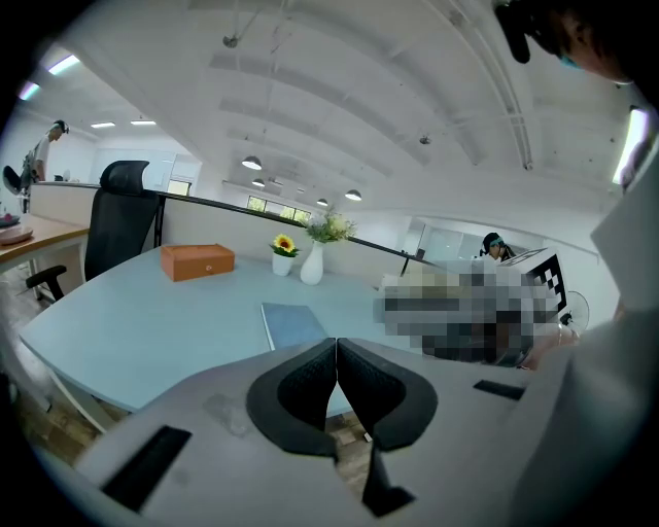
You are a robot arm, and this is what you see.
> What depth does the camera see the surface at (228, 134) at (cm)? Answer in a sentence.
Relative to the camera, the surface at (228, 134) sits at a depth of 316.4 cm.
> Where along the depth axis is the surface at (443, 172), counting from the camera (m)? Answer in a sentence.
The surface at (443, 172) appears at a camera distance of 3.074 m.
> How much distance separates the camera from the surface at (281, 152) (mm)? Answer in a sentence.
The estimated depth of the surface at (281, 152) from the camera is 4161 mm.
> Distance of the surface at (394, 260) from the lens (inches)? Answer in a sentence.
Seen from the camera, the surface at (394, 260) lies at a depth of 50.1 in.
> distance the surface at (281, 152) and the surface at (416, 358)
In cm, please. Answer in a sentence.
The vector from the surface at (281, 152) to the surface at (416, 358) has a length of 563.0 cm.
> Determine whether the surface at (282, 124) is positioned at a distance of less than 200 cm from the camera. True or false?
false
